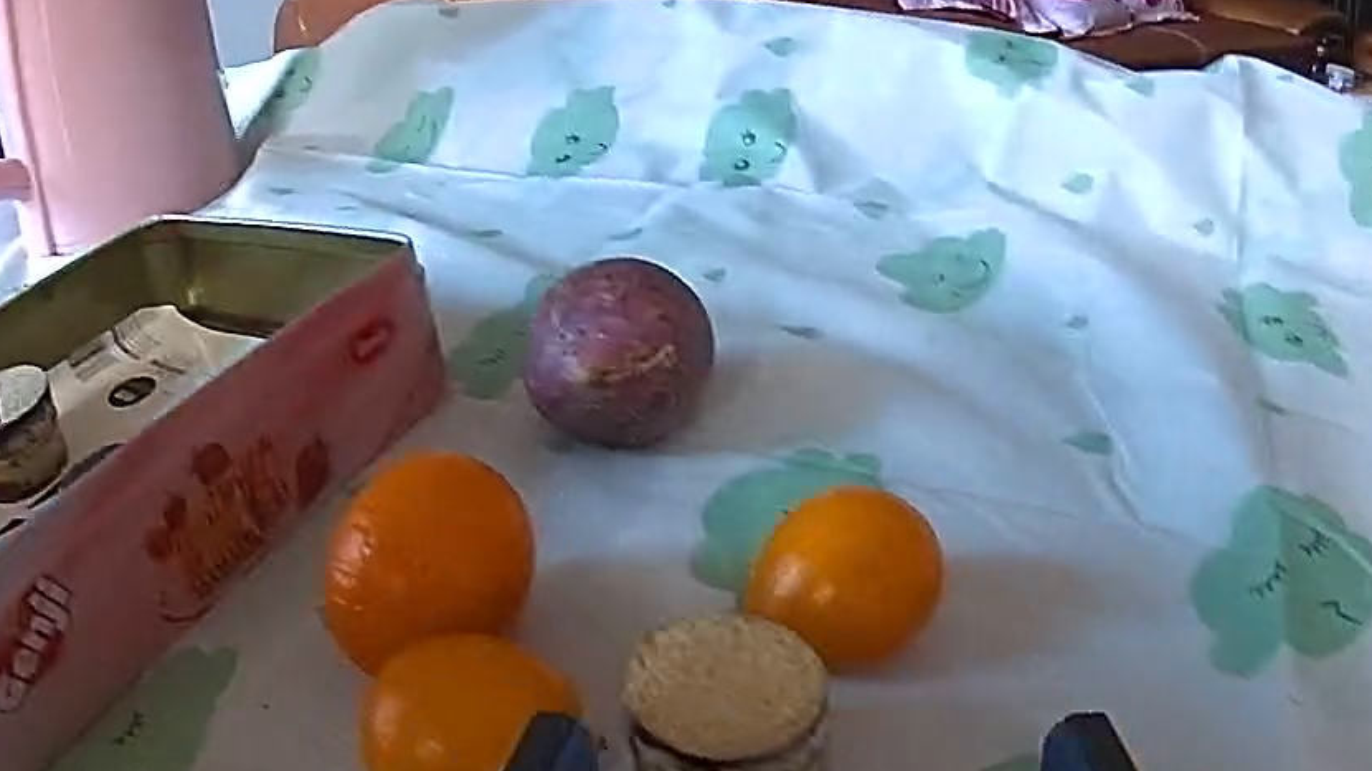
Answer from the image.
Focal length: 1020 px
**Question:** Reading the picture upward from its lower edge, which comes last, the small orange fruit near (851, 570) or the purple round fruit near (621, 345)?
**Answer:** the purple round fruit

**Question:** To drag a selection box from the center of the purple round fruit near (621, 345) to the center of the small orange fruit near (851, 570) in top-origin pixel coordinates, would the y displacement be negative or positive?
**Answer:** positive

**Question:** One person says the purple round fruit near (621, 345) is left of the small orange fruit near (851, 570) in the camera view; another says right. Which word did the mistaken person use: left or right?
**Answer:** right

